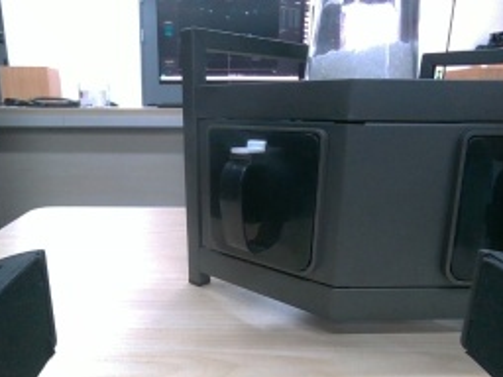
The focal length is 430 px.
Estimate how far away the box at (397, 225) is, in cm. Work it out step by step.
Physical span ≈ 14.6 cm
Opposite edges: (386, 320), (416, 80)
Span in pixels = √((416 − 386)² + (320 − 80)²) = 242 px
Distance from the camera = focal length × physical span / span in pixels = 430 × 14.6 / 242 = 25.9 cm
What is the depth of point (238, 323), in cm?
30.5
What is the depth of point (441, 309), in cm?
27.5
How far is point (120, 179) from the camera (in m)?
1.670
